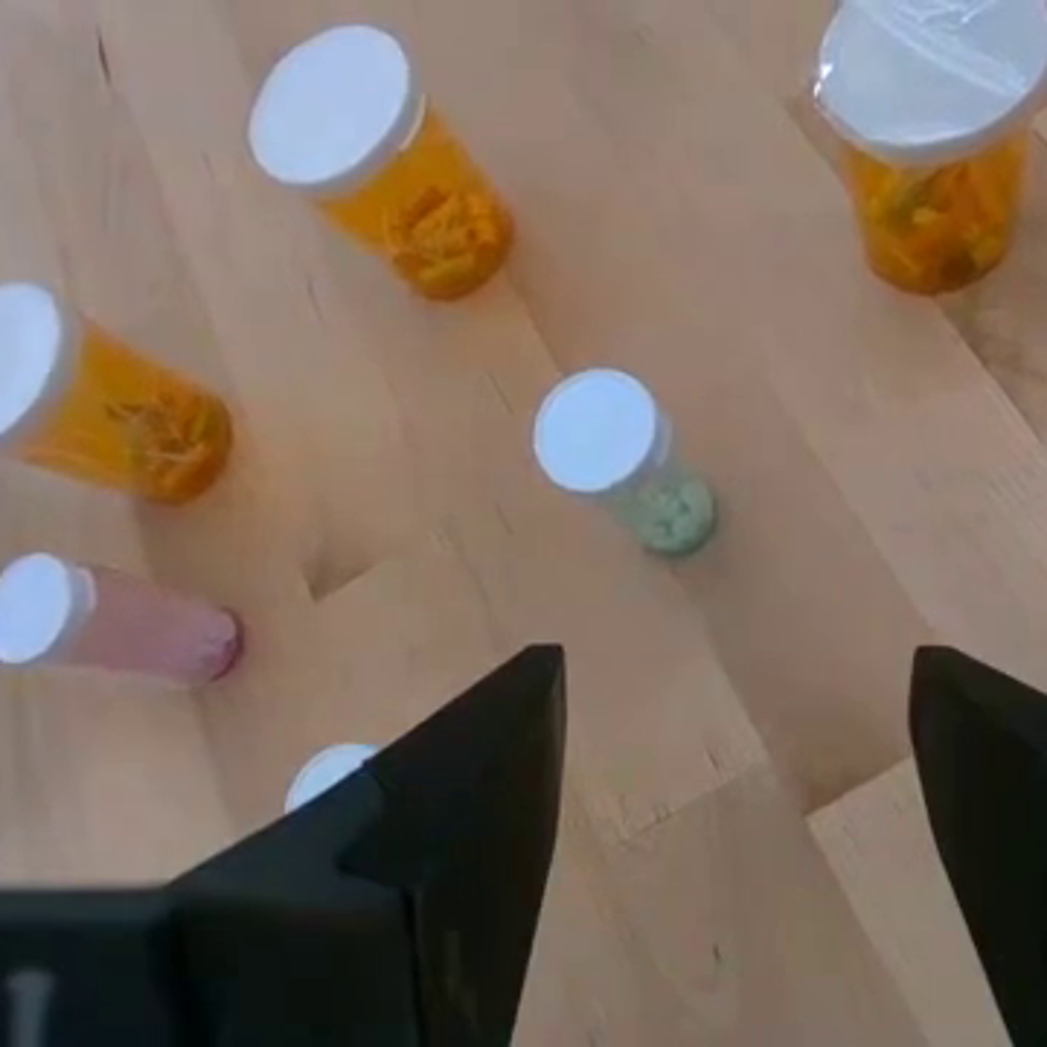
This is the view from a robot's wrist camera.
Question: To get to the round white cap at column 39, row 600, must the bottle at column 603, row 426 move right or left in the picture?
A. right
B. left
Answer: B. left

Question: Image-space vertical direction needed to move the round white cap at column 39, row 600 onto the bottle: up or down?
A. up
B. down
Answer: A. up

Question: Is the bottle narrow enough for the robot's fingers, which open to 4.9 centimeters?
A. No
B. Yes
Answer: B. Yes

